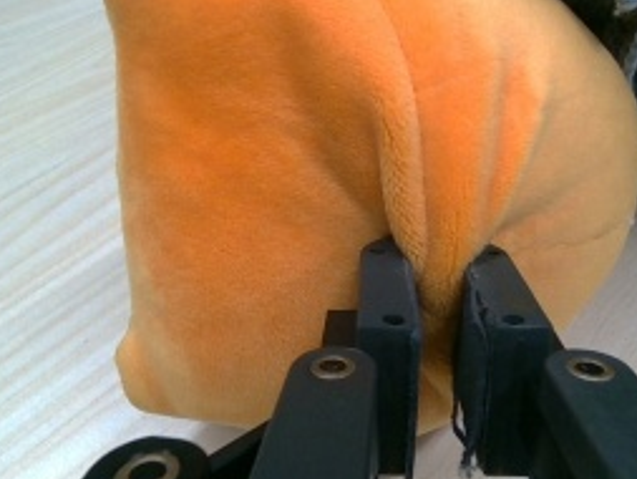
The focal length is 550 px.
The picture puts the orange plush at (404,144) at a depth of nine centimetres.
Looking at the spot at pixel (613,102) and the spot at pixel (16,207), the one further back is the spot at pixel (16,207).
The spot at pixel (547,150) is at a depth of nine centimetres.
The orange plush at (404,144) lies at a distance from the spot at pixel (305,452) of about five centimetres.
The spot at pixel (613,190) has a depth from the camera of eleven centimetres.
